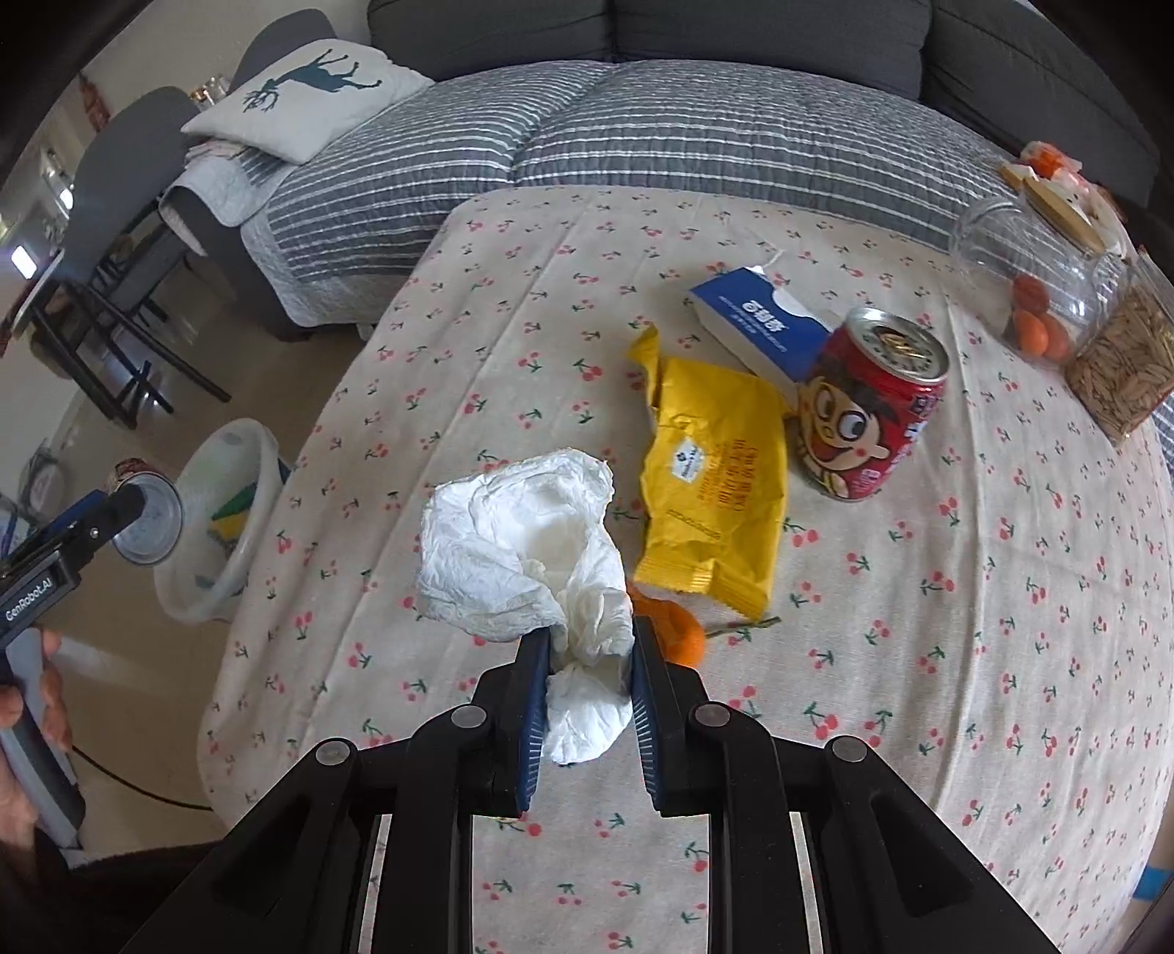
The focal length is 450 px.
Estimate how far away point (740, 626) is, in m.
0.18
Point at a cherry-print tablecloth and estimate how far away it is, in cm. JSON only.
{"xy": [954, 661], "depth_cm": 15.3}
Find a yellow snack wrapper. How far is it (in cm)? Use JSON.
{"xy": [708, 484], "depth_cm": 20.1}
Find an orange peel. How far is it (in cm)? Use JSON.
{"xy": [679, 624], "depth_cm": 16.8}
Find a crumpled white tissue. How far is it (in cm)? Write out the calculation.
Position in the image: (521, 536)
Edge pixels: (446, 624), (629, 597)
Size in pixels = √((629 − 446)² + (624 − 597)²) = 185 px
Actual size ≈ 5.0 cm
Depth = focal length × actual size / size in pixels = 450 × 5.0 / 185 = 12.2 cm
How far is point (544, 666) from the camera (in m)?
0.10
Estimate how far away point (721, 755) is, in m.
0.07
